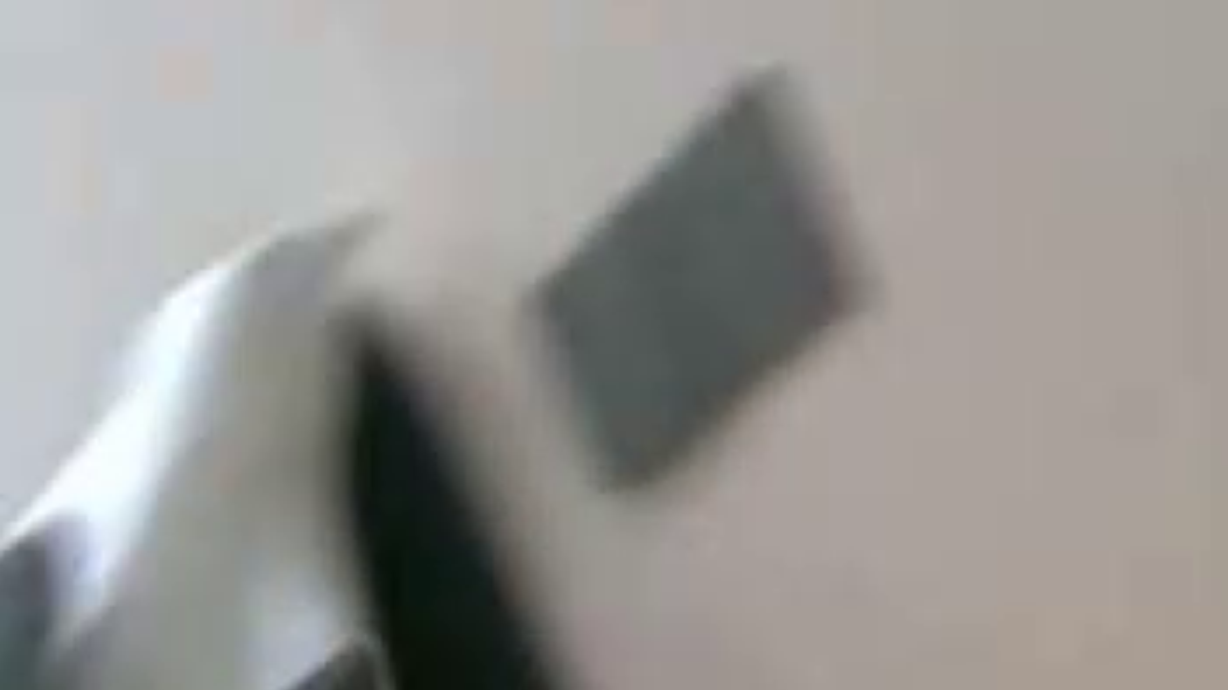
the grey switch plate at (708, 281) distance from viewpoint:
82.9 centimeters
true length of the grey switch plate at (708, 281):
16.3 centimeters
